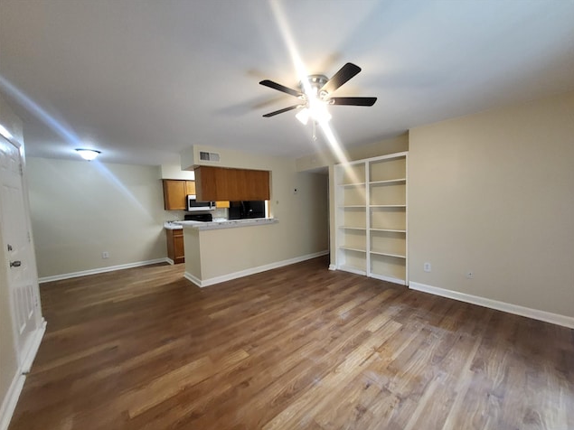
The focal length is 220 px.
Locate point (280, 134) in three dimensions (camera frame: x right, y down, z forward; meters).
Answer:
(-0.09, -1.20, 3.32)

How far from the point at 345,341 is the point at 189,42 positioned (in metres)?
2.74

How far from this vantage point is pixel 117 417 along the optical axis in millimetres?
1460

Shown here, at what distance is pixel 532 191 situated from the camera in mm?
2458

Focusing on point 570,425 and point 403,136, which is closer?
point 570,425

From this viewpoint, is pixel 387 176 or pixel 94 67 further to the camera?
pixel 387 176

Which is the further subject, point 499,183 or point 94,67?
point 499,183

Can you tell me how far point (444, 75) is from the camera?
1.87 metres

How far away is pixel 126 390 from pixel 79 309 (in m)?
2.17

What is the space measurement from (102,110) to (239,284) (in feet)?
9.76

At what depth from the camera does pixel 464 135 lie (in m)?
2.87

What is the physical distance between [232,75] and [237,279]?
331 cm

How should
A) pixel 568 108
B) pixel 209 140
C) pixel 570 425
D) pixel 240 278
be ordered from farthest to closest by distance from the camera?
1. pixel 240 278
2. pixel 209 140
3. pixel 568 108
4. pixel 570 425

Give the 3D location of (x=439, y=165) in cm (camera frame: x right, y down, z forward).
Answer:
(210, -68, 309)

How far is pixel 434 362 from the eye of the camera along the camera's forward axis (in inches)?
74.3

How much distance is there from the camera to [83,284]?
13.4ft

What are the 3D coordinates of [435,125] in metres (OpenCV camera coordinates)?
(2.04, -1.23, 3.08)

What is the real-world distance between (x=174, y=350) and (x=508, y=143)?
166 inches

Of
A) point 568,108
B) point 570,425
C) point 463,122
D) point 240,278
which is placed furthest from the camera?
point 240,278

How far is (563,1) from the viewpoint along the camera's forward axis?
1.20 metres

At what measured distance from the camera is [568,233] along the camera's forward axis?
229 centimetres

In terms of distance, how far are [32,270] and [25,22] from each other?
247 centimetres

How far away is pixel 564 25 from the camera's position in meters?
1.37
